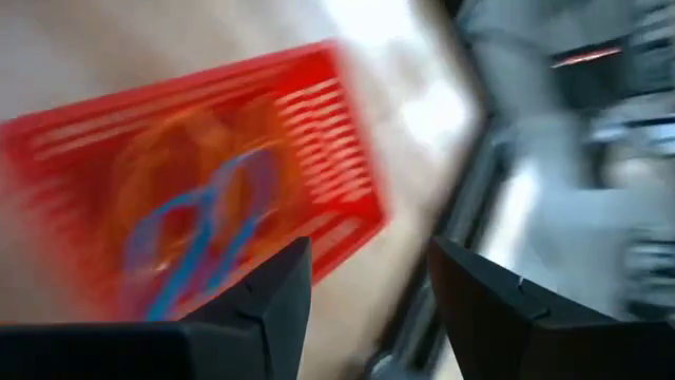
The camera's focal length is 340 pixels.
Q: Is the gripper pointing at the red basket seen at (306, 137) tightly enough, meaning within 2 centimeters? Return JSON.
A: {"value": false}
